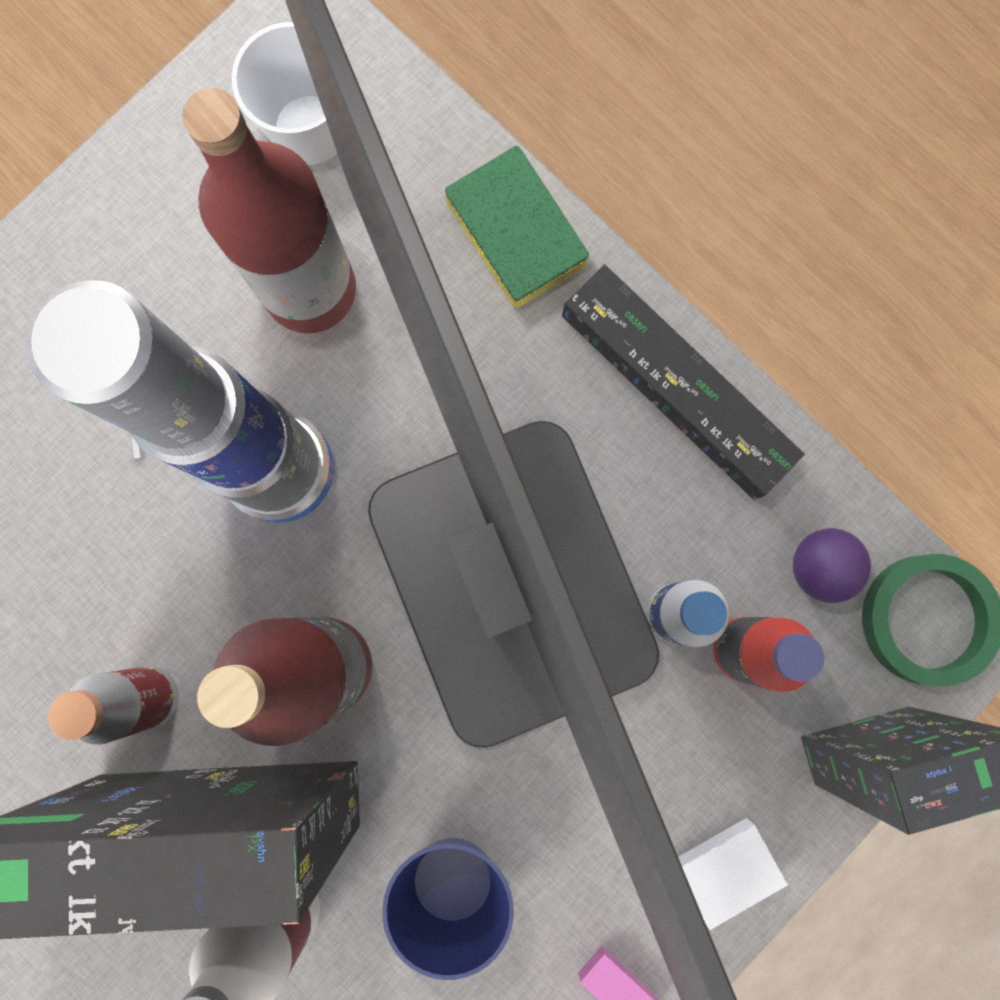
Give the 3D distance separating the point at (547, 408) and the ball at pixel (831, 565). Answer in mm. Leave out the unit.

247

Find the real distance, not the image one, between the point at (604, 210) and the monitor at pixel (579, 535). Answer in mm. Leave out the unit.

1128

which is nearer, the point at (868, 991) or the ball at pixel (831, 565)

ball at pixel (831, 565)

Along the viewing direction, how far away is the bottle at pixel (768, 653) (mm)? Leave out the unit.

707

